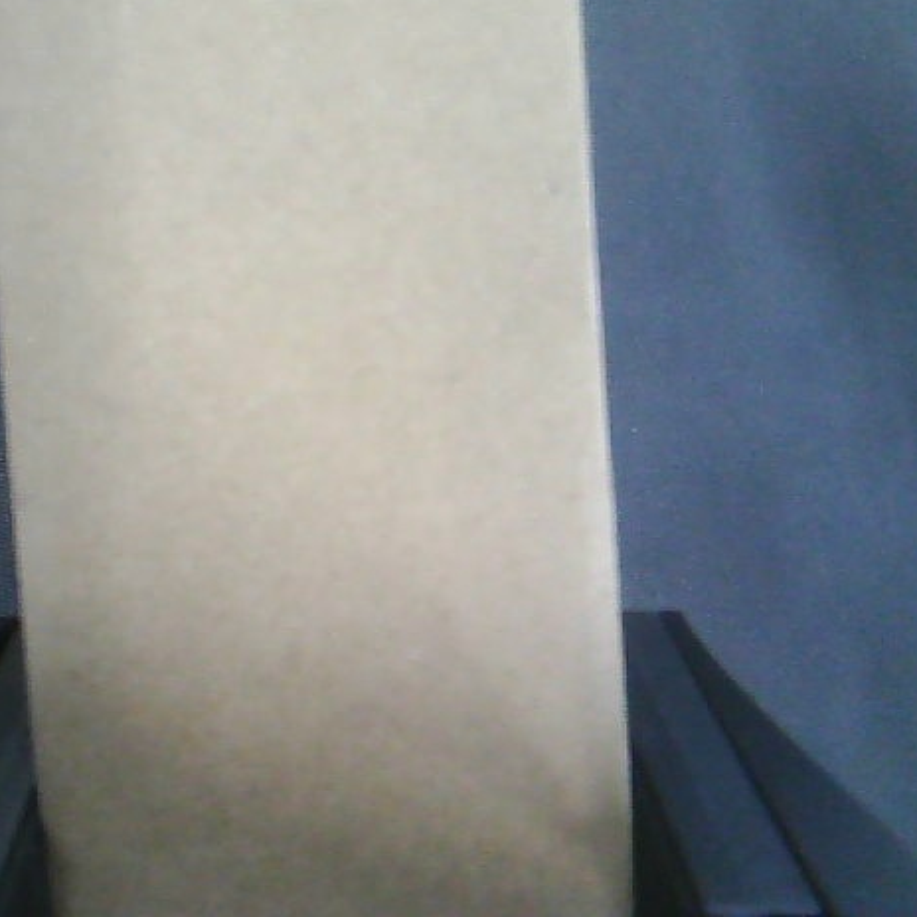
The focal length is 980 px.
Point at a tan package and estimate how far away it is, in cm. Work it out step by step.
Location: (289, 194)
Edge pixels: (12, 461), (603, 422)
Size in pixels = sqrt((603 - 12)**2 + (461 - 422)**2) = 592 px
Physical size ~ 4.6 cm
Depth = focal length * physical size / size in pixels = 980 * 4.6 / 592 = 7.6 cm
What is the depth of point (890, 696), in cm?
43.9
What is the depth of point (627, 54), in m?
0.453
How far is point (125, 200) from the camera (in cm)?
7.7
